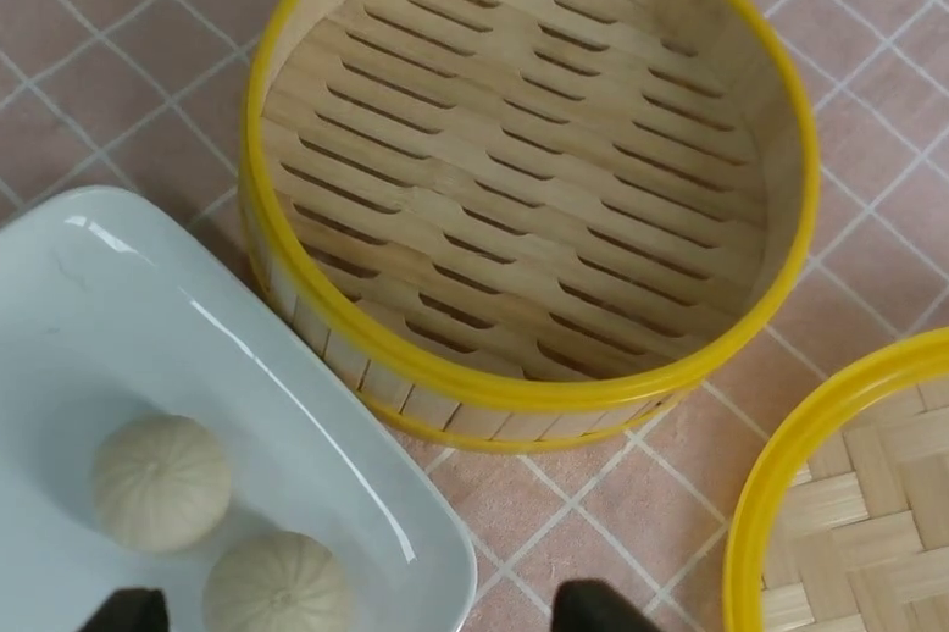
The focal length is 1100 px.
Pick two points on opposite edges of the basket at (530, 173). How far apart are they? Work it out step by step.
Physical size ≈ 22.1 cm
Edges: (240, 186), (816, 186)
Apparent size = 816 − 240 = 576 px
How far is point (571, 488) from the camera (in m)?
0.447
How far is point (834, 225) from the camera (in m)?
0.498
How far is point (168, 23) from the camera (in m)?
0.512
